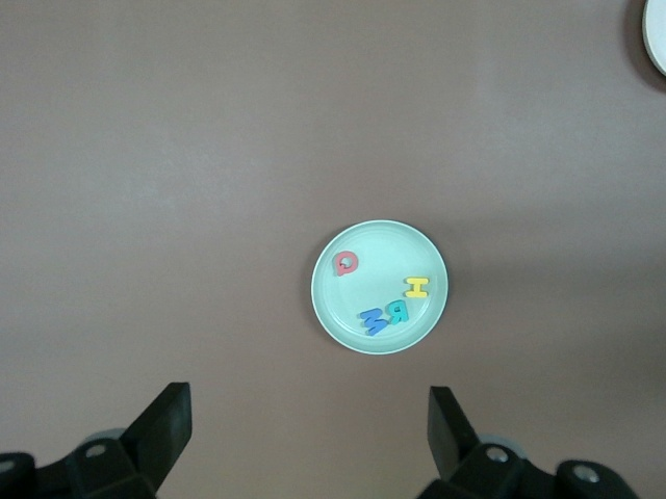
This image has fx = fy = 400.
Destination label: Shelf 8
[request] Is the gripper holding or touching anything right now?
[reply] No, nothing.
[request] how far is it the spot at pixel 274,304 to the pale green plate at 329,303
[reply] 8.3 centimeters
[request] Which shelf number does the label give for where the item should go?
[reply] The label says shelf 8.
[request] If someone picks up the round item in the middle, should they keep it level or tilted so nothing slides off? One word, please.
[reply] Level
[request] At what distance from the camera does the spot at pixel 224,252 appear?
[reply] 59.3 centimeters
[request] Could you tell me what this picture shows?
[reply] A pale green plate with four colourful letters on it sits on a plain greyish-brown surface, with two black gripper fingers at the bottom and part of a white round object in the top right corner.
[request] Tell me if the spot at pixel 599,394 is farther away than the spot at pixel 516,23. Return a boolean.
[reply] true
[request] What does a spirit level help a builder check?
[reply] It helps check whether a surface is perfectly horizontal or vertical.
[request] Any idea how far the spot at pixel 444,94 is from the spot at pixel 224,252?
[reply] 39.3 centimeters
